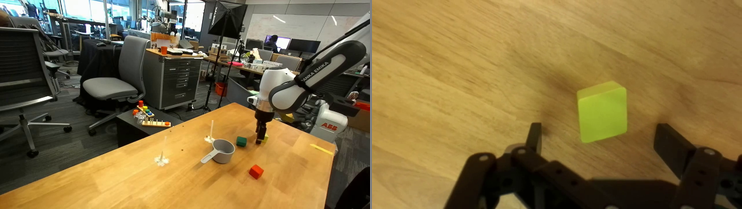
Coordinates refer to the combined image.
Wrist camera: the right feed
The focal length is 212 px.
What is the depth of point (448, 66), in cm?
16.2
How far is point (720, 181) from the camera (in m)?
0.11
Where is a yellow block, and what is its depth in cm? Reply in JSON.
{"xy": [603, 114], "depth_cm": 12.8}
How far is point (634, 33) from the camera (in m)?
0.15
